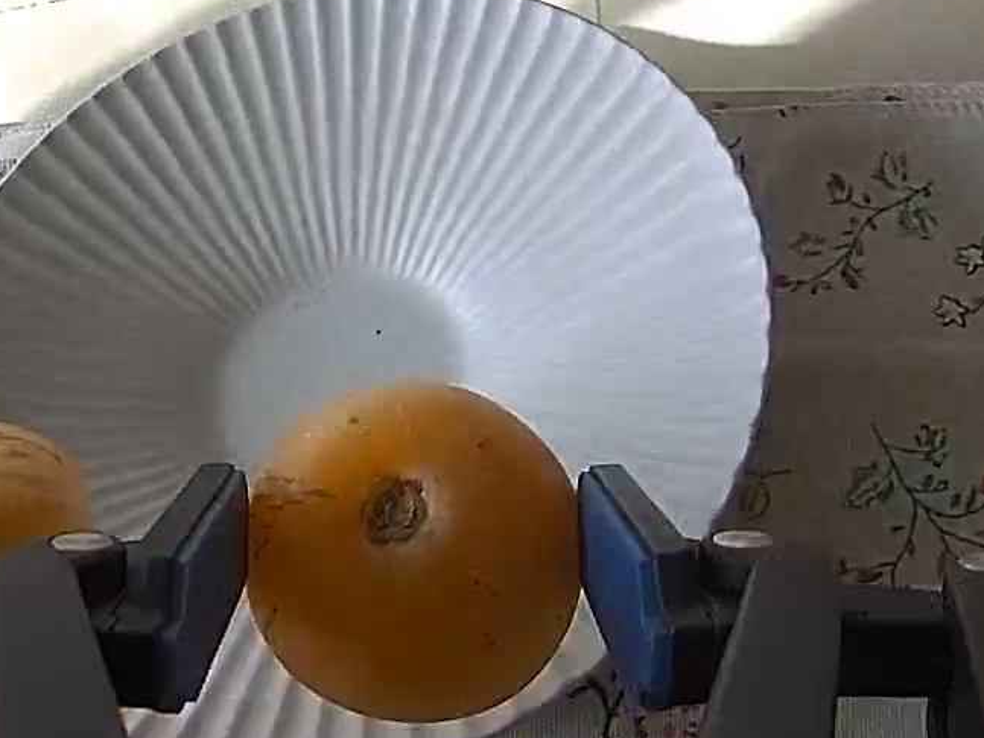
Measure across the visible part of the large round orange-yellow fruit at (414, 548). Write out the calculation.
Physical size ≈ 4.3 cm
Edges: (406, 720), (423, 382)
Apparent size = sqrt((423 - 406)^2 + (720 - 382)^2) = 338 px
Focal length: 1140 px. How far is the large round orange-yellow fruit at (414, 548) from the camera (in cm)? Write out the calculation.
Depth = focal length * physical size / apparent size = 1140 * 4.3 / 338 = 14.5 cm
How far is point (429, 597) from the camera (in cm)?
13.0
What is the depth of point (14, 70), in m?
0.94
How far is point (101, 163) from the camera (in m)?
0.31
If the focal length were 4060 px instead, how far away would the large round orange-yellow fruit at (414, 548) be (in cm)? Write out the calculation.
Depth = focal length * physical size / apparent size = 4060 * 4.3 / 338 = 51.7 cm
